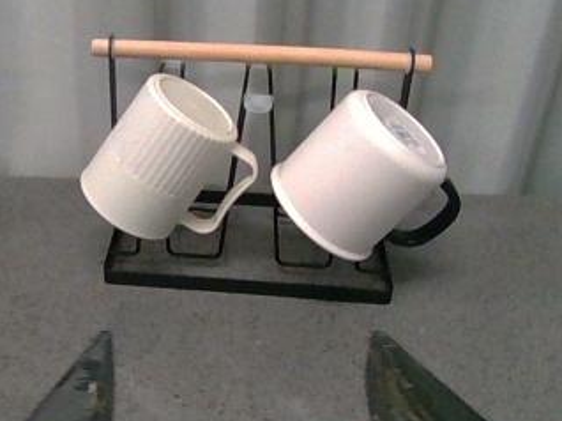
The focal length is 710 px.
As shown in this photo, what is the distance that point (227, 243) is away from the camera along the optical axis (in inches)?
23.90

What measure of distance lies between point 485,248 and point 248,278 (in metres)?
0.214

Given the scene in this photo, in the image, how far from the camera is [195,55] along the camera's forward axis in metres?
0.523

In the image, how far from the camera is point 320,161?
48.4cm

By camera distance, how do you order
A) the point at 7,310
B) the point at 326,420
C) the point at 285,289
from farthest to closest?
the point at 285,289 > the point at 7,310 > the point at 326,420

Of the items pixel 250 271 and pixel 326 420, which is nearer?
pixel 326 420

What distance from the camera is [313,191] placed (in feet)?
1.594

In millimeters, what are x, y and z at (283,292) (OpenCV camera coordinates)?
(1, 64, 557)

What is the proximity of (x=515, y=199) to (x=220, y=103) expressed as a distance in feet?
1.057

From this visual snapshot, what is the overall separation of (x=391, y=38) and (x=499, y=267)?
21.6cm

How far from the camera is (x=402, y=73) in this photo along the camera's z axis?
0.545 meters

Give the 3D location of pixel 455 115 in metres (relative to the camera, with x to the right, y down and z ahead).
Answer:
(0.165, -0.092, 0.710)

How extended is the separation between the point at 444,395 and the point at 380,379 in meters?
0.016

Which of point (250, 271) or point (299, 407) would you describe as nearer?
point (299, 407)

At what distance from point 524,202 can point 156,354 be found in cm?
40.6

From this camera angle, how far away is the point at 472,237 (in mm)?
654

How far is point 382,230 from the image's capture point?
0.501 meters

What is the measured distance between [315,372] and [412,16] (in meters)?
0.334

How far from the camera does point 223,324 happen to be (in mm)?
524

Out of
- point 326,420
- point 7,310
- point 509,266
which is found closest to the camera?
point 326,420

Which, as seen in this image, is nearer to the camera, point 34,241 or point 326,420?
point 326,420

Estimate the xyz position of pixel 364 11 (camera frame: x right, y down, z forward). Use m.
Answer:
(0.072, -0.174, 0.630)

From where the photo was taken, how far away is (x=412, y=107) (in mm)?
583
